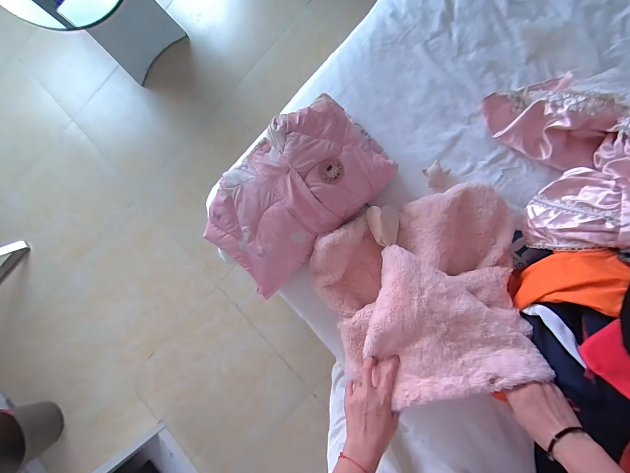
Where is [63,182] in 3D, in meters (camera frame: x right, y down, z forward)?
(-1.177, -0.254, 1.338)

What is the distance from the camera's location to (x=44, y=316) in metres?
1.373

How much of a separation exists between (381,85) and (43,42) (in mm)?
1607

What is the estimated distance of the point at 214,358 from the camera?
1268mm

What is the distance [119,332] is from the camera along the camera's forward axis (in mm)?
1344

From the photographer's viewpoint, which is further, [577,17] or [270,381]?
[270,381]

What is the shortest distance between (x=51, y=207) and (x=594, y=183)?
6.251ft

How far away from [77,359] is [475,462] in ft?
5.344

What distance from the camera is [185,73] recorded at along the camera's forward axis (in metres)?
1.278

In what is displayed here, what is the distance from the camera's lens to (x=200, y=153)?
52.95 inches

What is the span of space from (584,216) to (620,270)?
9.5 centimetres

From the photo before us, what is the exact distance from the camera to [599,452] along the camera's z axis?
361 mm

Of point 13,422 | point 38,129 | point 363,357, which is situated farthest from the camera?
point 38,129

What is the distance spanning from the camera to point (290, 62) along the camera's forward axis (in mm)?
1321

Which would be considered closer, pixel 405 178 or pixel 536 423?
pixel 536 423

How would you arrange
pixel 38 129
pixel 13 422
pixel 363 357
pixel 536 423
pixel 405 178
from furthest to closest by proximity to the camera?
pixel 38 129 → pixel 13 422 → pixel 405 178 → pixel 363 357 → pixel 536 423

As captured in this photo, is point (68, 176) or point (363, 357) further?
point (68, 176)

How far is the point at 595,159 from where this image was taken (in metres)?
0.535

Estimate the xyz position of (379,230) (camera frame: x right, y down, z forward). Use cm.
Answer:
(12.9, -1.1, 56.8)

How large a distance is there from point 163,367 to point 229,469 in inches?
19.89

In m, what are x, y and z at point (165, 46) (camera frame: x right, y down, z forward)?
(-0.652, -0.830, 1.250)

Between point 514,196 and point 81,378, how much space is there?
5.861 feet

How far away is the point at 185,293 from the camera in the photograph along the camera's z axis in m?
1.219
